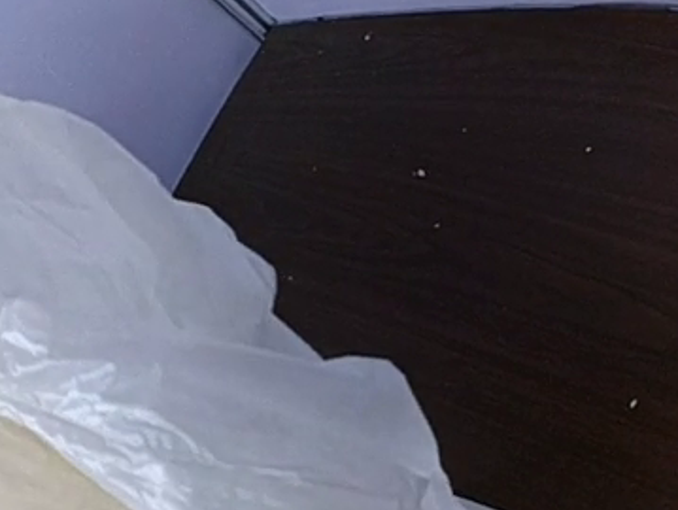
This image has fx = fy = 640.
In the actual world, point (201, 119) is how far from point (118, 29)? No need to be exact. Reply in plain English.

The Euclidean distance from point (201, 119) to point (118, 29) measures 17 centimetres.

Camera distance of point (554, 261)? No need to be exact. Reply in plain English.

Judging by eye, point (554, 261) is 39 centimetres from the camera.

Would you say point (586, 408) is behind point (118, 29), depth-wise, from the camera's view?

no

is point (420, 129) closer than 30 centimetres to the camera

no

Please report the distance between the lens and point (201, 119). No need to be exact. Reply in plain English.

Point (201, 119) has a depth from the camera of 83 centimetres.

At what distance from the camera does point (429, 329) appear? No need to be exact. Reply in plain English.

Point (429, 329) lies at roughly 43 centimetres from the camera.

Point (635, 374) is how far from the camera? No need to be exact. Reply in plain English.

The distance between the lens and point (635, 374) is 32 centimetres.

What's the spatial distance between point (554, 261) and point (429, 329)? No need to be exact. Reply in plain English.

Straight-line distance, point (554, 261) to point (429, 329): 10 centimetres.

